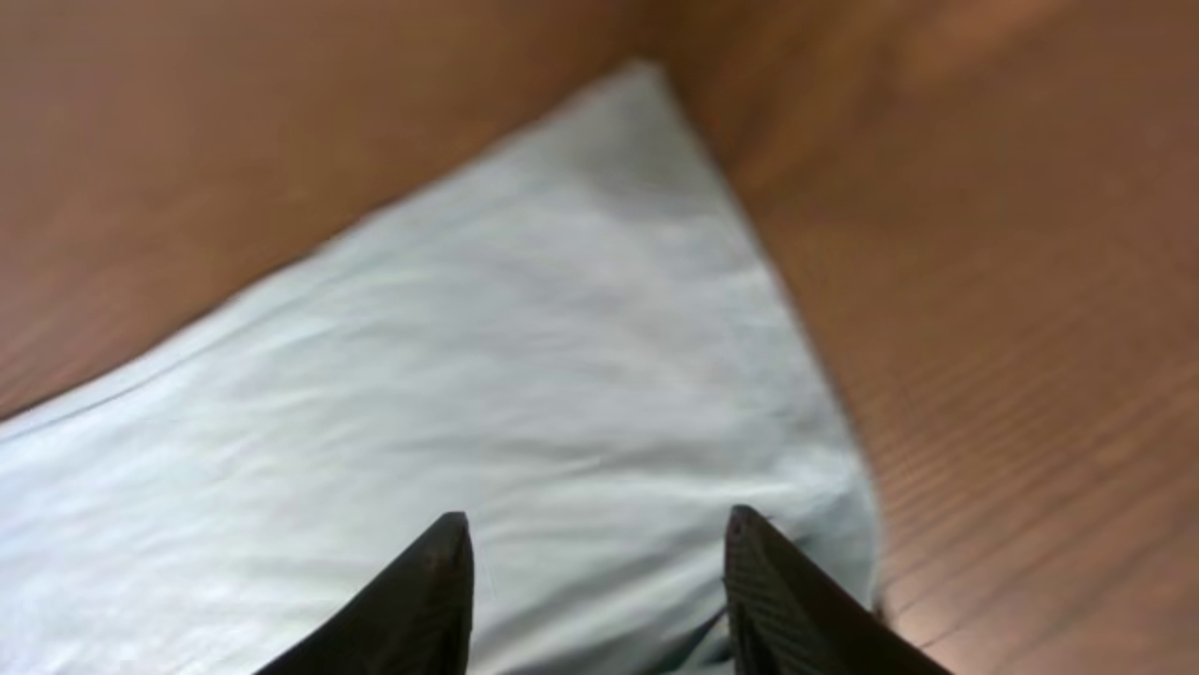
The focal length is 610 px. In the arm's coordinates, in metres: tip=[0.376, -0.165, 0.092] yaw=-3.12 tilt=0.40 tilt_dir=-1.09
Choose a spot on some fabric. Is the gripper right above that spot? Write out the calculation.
Fabric: pixel (527, 362)
Where the gripper would land: (656, 420)
Offset right in the image ≈ -0.044 m
Offset up in the image ≈ 0.017 m
Image right, in the arm's axes = (cos(yaw), sin(yaw)) = (cos(-3.12), sin(-3.12)) = (-1.000, -0.022)
Image up, in the arm's axes = (-sin(yaw), cos(yaw)) = (0.022, -1.000)
Move = offset right × image right + offset up × image up = -0.044 × (-1.000, -0.022) + 0.017 × (0.022, -1.000) = (0.044, -0.016) m
Target = tip + move = (0.376, -0.165) + (0.044, -0.016) = (0.420, -0.181) m
Length of the move = √(0.044² + (-0.016)²) = 0.047 m
Lined up (within 0.02 m)? 0.047 ≥ 0.02, so no
